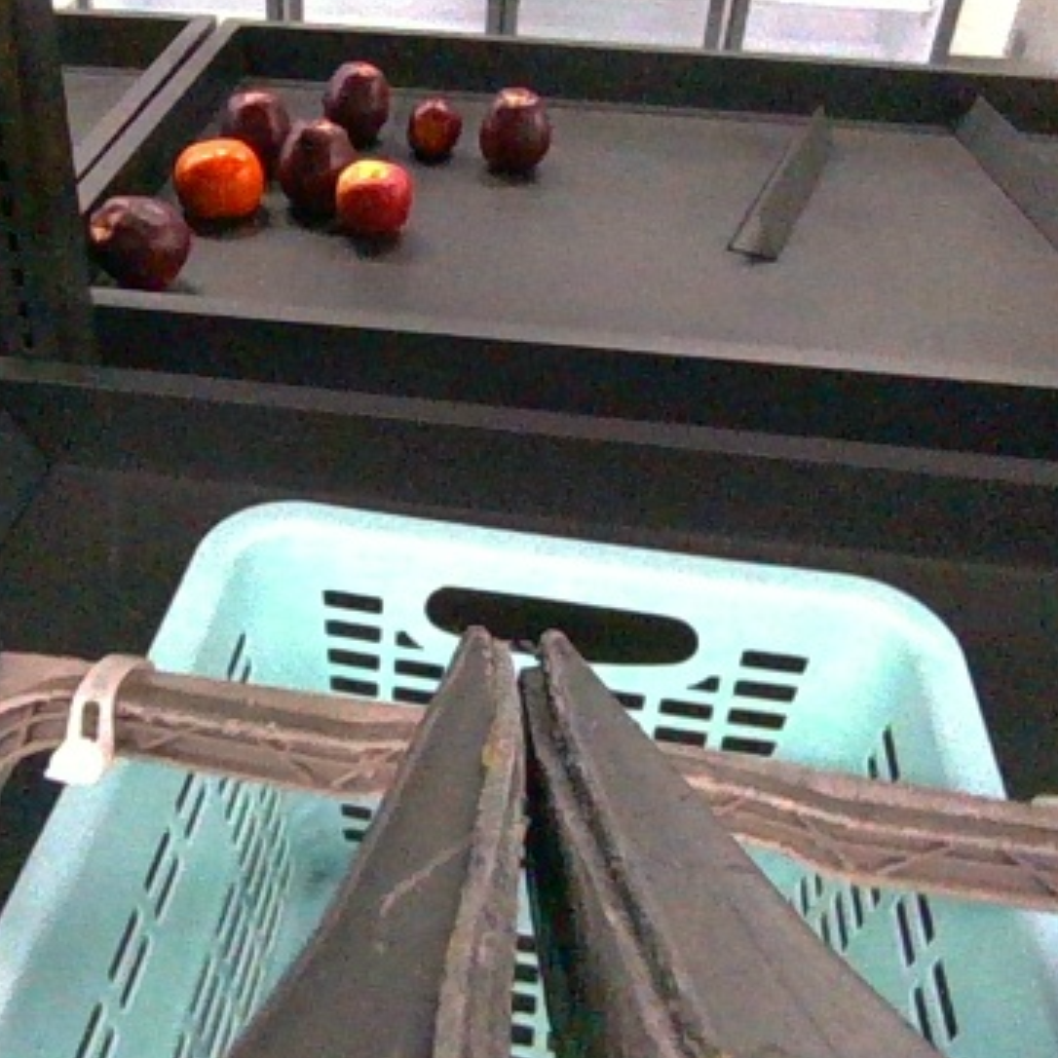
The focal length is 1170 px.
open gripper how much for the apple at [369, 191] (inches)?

That'd be about 2.7 in.

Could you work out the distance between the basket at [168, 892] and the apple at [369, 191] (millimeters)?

Approximately 809 mm.

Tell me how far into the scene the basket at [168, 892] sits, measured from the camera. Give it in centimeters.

It's about 38.4 cm away.

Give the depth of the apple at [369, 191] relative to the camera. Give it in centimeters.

110.2 cm.

